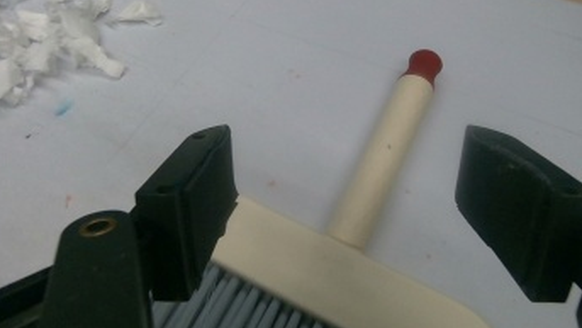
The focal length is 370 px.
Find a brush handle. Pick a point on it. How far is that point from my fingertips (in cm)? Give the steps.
Where the fingertips would meet: pixel (345, 160), depth ≈ 11.2 cm
Brush handle: pixel (355, 216), depth ≈ 18.1 cm
Ahead = object depth - fingertip depth = 18.1 - 11.2 = 6.9 cm
Right of the fingertips ≈ 1.0 cm
Down from the fingertips ≈ 3.1 cm
Total distance = √(ahead² + right² + down²) = √(6.9² + 1.0² + 3.1²) = 7.6 cm
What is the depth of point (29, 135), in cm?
20.0
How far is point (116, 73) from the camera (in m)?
0.23
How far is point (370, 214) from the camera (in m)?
0.18
